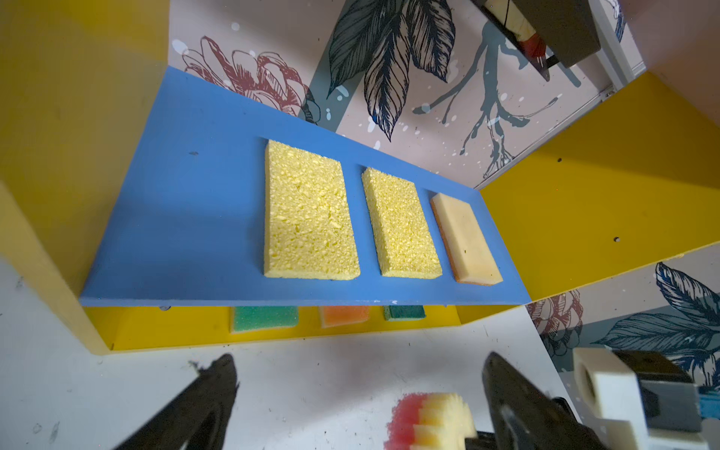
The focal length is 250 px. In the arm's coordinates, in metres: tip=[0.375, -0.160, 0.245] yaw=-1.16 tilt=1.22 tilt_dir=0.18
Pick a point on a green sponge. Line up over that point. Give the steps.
Green sponge: at (251, 317)
Where the gripper would land: (276, 395)
Offset right in the image ≈ -0.006 m
Offset up in the image ≈ 0.076 m
Image right, in the arm's axes = (cos(yaw), sin(yaw)) = (cos(-1.16), sin(-1.16)) = (0.399, -0.917)
Image up, in the arm's axes = (-sin(yaw), cos(yaw)) = (0.917, 0.399)
Move = offset right · image right + offset up · image up = -0.006 · (0.399, -0.917) + 0.076 · (0.917, 0.399) = (0.067, 0.036) m
Target = tip + move = (0.375, -0.160) + (0.067, 0.036) = (0.442, -0.124) m
Distance to move = √(0.067² + 0.036²) = 0.076 m
Lined up before moving (within 0.02 m)? 0.076 ≥ 0.02, so no
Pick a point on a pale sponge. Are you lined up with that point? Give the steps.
Pale sponge: at (311, 249)
Where the gripper would land: (276, 395)
Offset right in the image ≈ 0.004 m
Offset up in the image ≈ 0.089 m
Image right, in the arm's axes = (cos(yaw), sin(yaw)) = (cos(-1.16), sin(-1.16)) = (0.399, -0.917)
Image up, in the arm's axes = (-sin(yaw), cos(yaw)) = (0.917, 0.399)
Move = offset right · image right + offset up · image up = 0.004 · (0.399, -0.917) + 0.089 · (0.917, 0.399) = (0.083, 0.032) m
Target = tip + move = (0.375, -0.160) + (0.083, 0.032) = (0.458, -0.128) m
Distance to move = √(0.083² + 0.032²) = 0.089 m
Lined up (within 0.02 m)? 0.089 ≥ 0.02, so no
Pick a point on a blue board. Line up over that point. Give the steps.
Blue board: at (181, 247)
Where the gripper would land: (276, 395)
Offset right in the image ≈ -0.078 m
Offset up in the image ≈ 0.071 m
Image right, in the arm's axes = (cos(yaw), sin(yaw)) = (cos(-1.16), sin(-1.16)) = (0.399, -0.917)
Image up, in the arm's axes = (-sin(yaw), cos(yaw)) = (0.917, 0.399)
Move = offset right · image right + offset up · image up = -0.078 · (0.399, -0.917) + 0.071 · (0.917, 0.399) = (0.034, 0.100) m
Target = tip + move = (0.375, -0.160) + (0.034, 0.100) = (0.409, -0.060) m
Distance to move = √(0.034² + 0.100²) = 0.106 m
Lined up before moving (within 0.02 m)? 0.106 ≥ 0.02, so no
